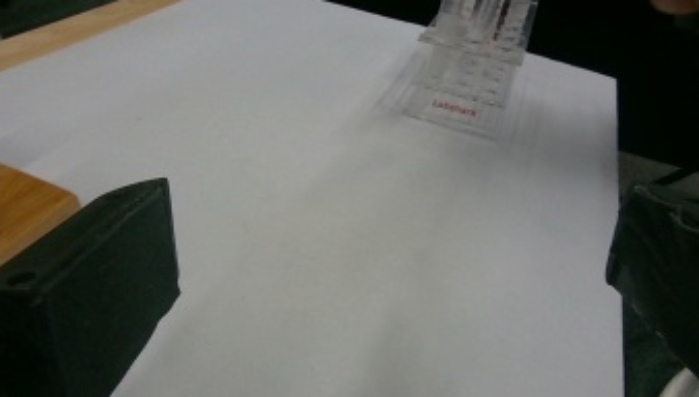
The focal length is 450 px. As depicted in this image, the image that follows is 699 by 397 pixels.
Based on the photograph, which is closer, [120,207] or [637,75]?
[120,207]

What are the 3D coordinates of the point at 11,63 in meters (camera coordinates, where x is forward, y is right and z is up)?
(0.427, -0.328, 0.131)

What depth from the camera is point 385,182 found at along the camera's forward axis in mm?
320

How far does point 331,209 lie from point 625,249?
0.22m

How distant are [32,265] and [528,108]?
16.92 inches

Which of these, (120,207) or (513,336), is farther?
(513,336)

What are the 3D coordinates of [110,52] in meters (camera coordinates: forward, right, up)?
(0.421, -0.228, 0.139)

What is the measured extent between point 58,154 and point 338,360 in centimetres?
24.2

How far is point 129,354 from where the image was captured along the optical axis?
7.1 centimetres

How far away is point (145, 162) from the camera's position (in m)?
0.31

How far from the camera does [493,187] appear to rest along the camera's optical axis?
0.33m

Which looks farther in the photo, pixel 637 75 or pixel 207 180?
pixel 637 75

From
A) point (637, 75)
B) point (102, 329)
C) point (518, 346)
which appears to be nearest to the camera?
point (102, 329)

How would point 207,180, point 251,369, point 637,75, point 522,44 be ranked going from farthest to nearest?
point 637,75
point 522,44
point 207,180
point 251,369

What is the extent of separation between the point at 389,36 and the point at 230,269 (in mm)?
364

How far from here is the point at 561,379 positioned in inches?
8.76

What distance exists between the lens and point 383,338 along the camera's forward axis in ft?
0.75

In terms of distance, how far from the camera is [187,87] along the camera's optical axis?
15.32 inches

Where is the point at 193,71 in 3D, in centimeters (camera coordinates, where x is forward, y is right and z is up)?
(41.0, -14.4, 11.8)

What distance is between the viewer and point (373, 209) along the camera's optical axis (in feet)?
0.98

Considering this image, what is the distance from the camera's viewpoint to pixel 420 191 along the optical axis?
0.32 meters

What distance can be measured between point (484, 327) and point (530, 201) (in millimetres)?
119

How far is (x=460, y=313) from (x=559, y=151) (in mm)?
198
